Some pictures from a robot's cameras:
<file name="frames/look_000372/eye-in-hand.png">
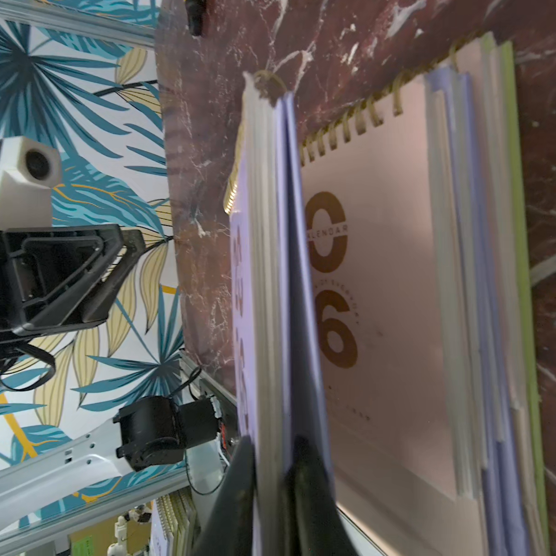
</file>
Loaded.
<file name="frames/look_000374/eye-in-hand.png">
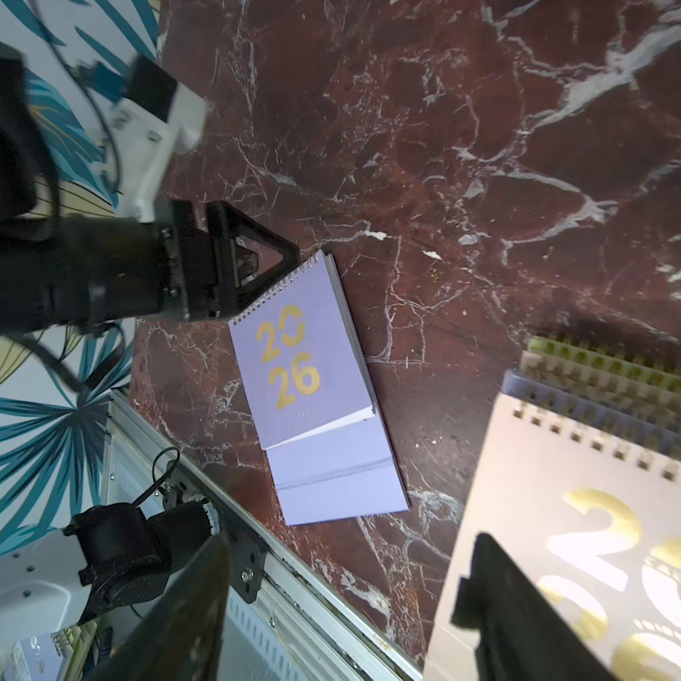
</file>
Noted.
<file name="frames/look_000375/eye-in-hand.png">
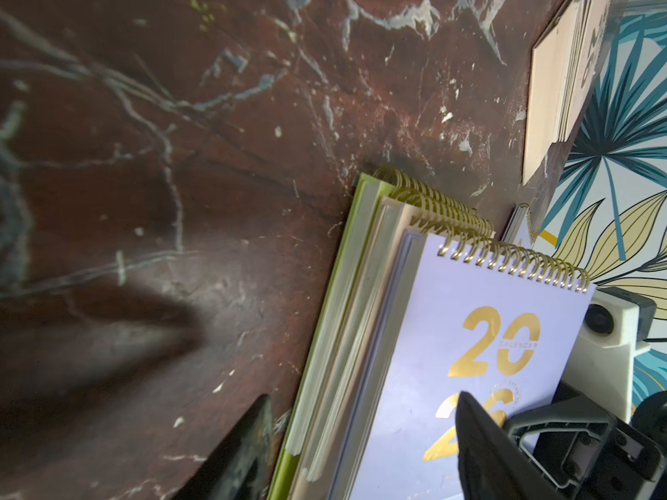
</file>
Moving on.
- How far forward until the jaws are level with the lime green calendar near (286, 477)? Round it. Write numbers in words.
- one inch
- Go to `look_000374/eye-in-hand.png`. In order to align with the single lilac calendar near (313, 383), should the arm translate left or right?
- left
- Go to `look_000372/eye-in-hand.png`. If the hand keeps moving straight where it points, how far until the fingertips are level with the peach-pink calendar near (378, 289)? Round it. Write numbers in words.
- two inches
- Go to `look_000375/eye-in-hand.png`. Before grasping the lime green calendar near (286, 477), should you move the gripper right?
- no
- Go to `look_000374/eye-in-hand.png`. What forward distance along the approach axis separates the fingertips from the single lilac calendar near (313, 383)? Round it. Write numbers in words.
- nine inches
